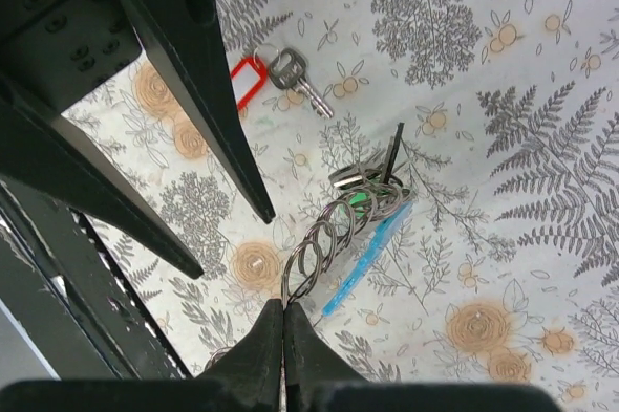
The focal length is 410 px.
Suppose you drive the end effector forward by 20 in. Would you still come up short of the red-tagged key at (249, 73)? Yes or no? no
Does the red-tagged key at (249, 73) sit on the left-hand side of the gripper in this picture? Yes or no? yes
